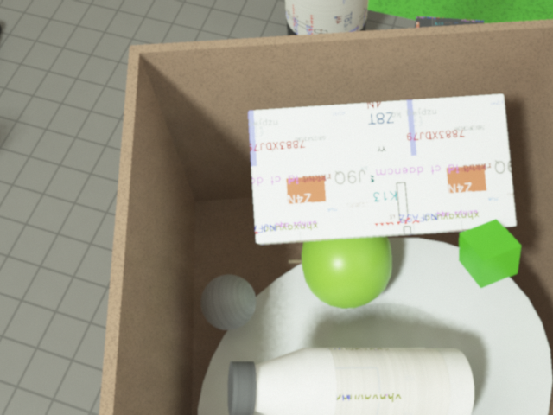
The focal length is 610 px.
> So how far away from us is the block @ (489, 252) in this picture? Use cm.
37.8 centimeters
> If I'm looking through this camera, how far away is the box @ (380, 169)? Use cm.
40.3 centimeters
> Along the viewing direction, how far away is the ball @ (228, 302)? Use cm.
46.7 centimeters
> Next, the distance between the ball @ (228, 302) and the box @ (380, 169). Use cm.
15.7 centimeters
